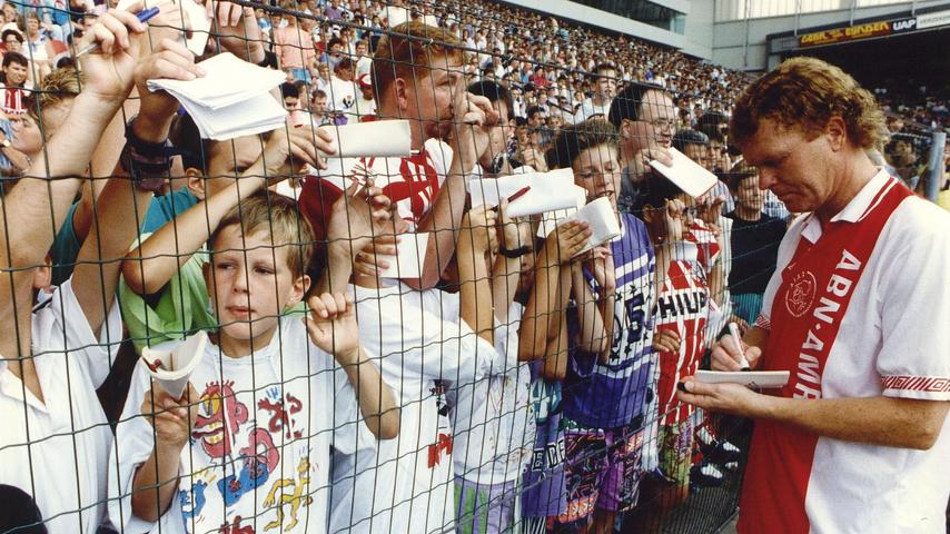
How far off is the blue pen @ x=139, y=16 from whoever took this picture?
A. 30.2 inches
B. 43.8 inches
B
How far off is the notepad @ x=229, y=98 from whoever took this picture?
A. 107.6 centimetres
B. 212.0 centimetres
A
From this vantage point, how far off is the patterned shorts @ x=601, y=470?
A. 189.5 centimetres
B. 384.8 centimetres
A
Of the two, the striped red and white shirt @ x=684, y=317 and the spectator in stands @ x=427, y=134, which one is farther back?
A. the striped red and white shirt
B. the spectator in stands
A
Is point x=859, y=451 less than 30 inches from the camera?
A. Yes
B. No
B
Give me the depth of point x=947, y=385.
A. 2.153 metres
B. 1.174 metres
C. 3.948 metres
B
